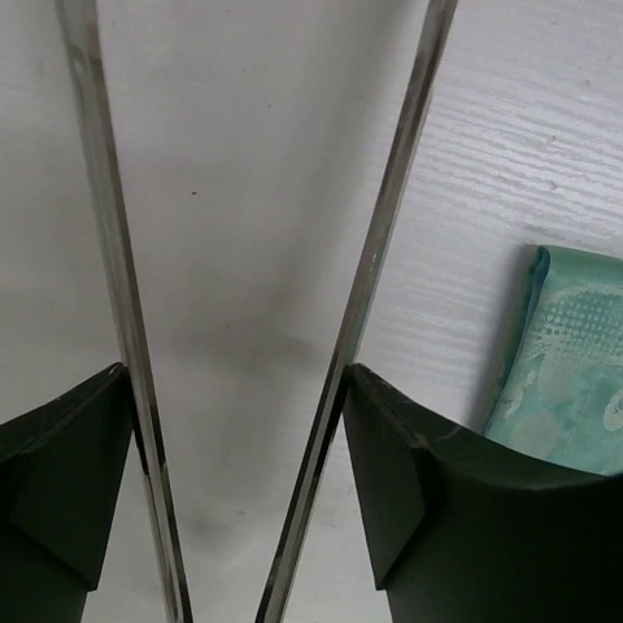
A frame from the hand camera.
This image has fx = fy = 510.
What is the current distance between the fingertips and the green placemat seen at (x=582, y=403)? 10.9 cm
